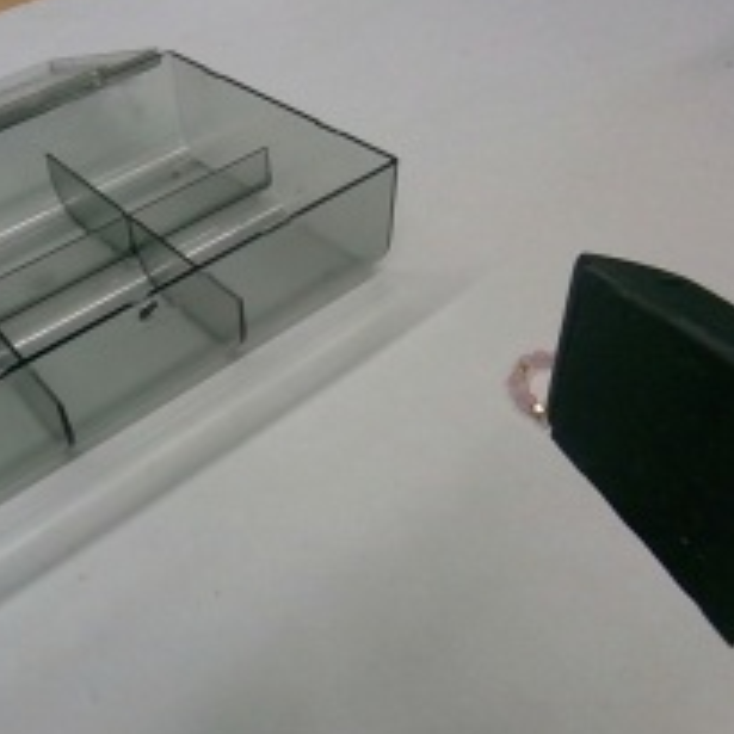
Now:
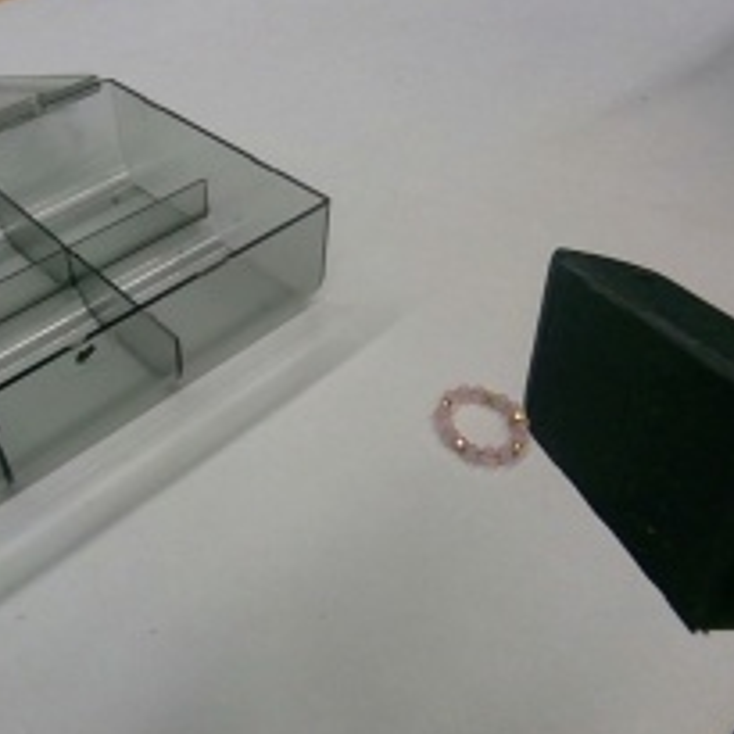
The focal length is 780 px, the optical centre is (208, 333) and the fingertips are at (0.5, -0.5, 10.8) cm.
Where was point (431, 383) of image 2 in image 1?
[505, 349]
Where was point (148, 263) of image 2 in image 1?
[211, 230]
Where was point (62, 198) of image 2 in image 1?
[125, 171]
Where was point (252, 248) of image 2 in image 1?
[317, 208]
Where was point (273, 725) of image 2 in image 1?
[342, 690]
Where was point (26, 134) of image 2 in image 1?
[86, 107]
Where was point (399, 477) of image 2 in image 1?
[473, 443]
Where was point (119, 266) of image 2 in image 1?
[183, 234]
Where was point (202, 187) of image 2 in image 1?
[263, 155]
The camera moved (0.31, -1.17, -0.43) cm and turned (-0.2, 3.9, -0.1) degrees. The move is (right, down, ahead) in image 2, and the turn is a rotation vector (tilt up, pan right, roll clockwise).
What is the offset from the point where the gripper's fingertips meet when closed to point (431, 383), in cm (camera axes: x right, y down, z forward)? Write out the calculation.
Same point in image 1: (505, 349)
Lens distortion: small
Corrected for the turn = (505, 349) rotated by (0.2, -3.9, 0.1) degrees = (446, 346)
Parallax in y = 346 - 383 = -37 px
Pixels from centre = 346 - 333 = 13 px
Depth = (focal length · move down - pixels from centre · move ahead) / parallax = (780 · (-1.17) - 13 · (-0.43)) / (-37) = (-912.6 - (-5.59)) / (-37) = -907.01 / (-37) = 24.5 cm
Right of the camera = (x - centre x) · depth / focal length = (431 - 208) · 24.5 / 780 = 7.0 cm
Down from the camera = (y - centre y) · depth / focal length = (383 - 333) · 24.5 / 780 = 1.6 cm
Offset = (right, down, depth) - fingertips = (7.0, 1.6, 24.5) - (0.5, -0.5, 10.8) = (6.5, 2.1, 13.7) cm
Between the fingers? no
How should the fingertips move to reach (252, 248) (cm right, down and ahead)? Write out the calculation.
Same point in image 1: (317, 208)
Lens distortion: small
Corrected for the turn = (317, 208) rotated by (0.2, -3.9, 0.1) degrees = (264, 206)
Parallax in y = 206 - 248 = -42 px
Pixels from centre = 206 - 333 = -127 px
Depth = (focal length · move down - pixels from centre · move ahead) / parallax = (780 · (-1.17) - (-127) · (-0.43)) / (-42) = (-912.6 - 54.61) / (-42) = -967.21 / (-42) = 23.0 cm
Right of the camera = (x - centre x) · depth / focal length = (252 - 208) · 23.0 / 780 = 1.3 cm
Down from the camera = (y - centre y) · depth / focal length = (248 - 333) · 23.0 / 780 = -2.5 cm
Offset = (right, down, depth) - fingertips = (1.3, -2.5, 23.0) - (0.5, -0.5, 10.8) = (0.8, -2.0, 12.2) cm
Between the fingers? no
